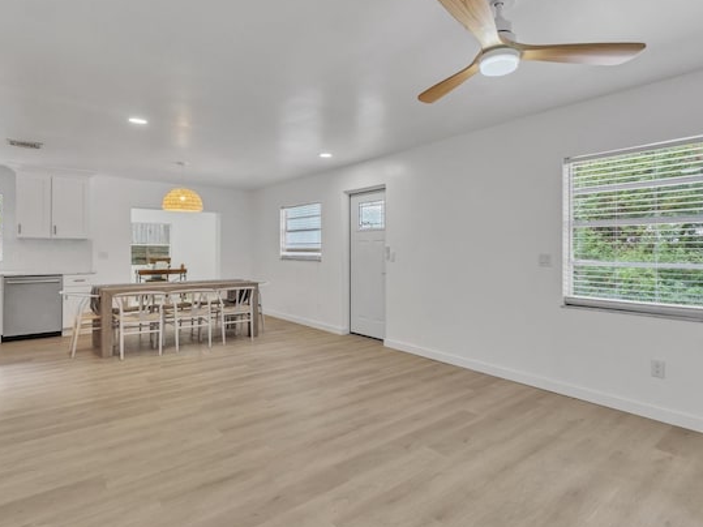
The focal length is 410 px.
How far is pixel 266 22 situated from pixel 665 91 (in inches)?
109

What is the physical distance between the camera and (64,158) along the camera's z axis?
5.44 m

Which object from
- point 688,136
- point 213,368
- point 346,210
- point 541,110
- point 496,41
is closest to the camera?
point 496,41

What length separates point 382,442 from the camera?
101 inches

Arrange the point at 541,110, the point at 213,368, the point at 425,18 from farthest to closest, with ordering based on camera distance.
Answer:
the point at 213,368 → the point at 541,110 → the point at 425,18

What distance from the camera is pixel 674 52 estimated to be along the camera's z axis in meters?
2.41

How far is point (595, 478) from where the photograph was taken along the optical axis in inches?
84.0

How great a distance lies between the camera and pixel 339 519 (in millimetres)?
1845

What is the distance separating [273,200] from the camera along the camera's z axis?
765 centimetres

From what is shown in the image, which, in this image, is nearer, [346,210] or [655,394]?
[655,394]

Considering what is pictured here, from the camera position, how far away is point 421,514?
6.14 ft

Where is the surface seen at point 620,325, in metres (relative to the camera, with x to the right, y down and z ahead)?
(2.08, 0.48, 3.05)

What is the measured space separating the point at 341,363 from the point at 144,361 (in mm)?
2146

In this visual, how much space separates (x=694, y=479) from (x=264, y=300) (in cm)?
692

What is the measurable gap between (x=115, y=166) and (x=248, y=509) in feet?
18.2

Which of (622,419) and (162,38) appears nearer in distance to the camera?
(162,38)

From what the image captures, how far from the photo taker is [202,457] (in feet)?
7.96

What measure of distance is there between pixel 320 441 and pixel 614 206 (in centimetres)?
283

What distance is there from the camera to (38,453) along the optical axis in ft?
8.26

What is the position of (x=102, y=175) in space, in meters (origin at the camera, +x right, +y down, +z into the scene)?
(-3.96, -1.41, 6.63)

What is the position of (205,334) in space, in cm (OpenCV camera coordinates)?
(-210, 103, 598)

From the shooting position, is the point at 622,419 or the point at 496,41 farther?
the point at 622,419

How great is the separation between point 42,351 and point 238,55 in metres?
4.56
